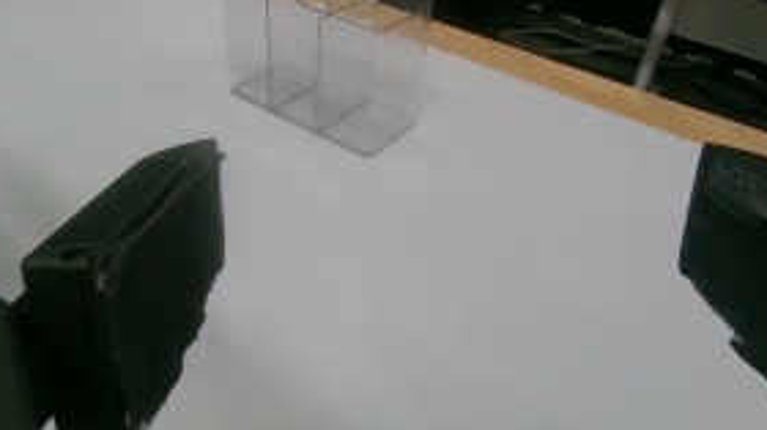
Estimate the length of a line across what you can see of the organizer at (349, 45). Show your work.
Real span ≈ 13.3 cm
Edge pixels: (227, 15), (421, 73)
Apparent span = sqrt((421 - 227)^2 + (73 - 15)^2) = 202 px
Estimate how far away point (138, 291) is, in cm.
6.8
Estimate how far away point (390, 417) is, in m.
0.23
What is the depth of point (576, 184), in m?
0.37
